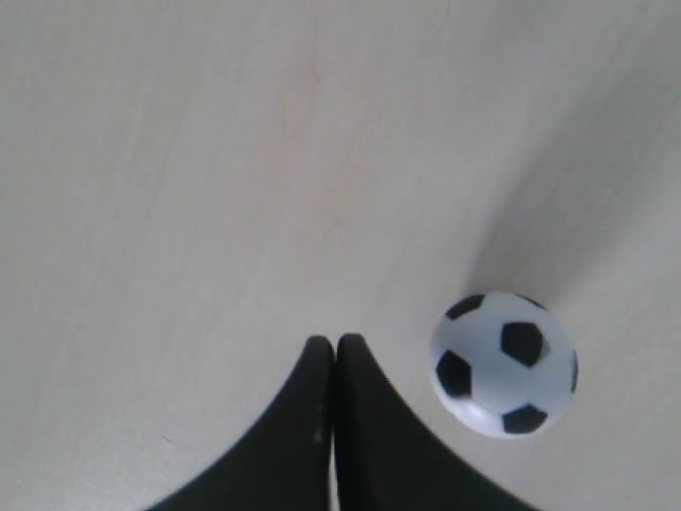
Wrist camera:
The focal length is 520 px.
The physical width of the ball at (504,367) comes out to 3 cm.
